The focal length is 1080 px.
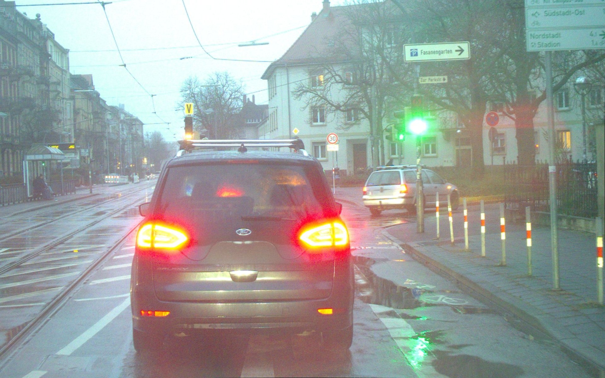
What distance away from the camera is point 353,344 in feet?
26.4

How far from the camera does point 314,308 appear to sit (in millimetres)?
8049

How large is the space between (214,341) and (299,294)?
2.36 ft

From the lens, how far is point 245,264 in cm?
801

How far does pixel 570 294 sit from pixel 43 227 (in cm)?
2635

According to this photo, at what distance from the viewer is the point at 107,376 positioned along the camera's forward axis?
8.03 meters

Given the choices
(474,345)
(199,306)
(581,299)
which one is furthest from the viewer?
(581,299)

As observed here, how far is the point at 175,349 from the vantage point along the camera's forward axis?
26.4 feet

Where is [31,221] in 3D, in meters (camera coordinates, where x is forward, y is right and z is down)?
(35.99, -8.97, 1.22)

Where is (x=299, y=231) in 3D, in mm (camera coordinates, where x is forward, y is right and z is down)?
(8096, -5, 348)

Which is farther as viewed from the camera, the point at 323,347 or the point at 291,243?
the point at 323,347

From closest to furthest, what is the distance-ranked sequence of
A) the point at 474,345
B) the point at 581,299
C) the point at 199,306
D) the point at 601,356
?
the point at 199,306, the point at 601,356, the point at 474,345, the point at 581,299

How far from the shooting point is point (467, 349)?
31.1 feet

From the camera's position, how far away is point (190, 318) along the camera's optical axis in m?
8.05

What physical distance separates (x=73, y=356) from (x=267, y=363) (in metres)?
1.62

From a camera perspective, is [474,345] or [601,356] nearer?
[601,356]

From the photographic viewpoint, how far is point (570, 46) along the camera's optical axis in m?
12.3

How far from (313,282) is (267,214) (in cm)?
62

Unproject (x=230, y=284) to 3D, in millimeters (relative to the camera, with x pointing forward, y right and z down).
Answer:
(8022, -518, 735)

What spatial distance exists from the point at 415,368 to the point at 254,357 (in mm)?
1224

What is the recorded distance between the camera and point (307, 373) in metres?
8.06

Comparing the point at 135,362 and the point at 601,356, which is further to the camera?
the point at 601,356

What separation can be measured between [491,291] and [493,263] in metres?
2.46
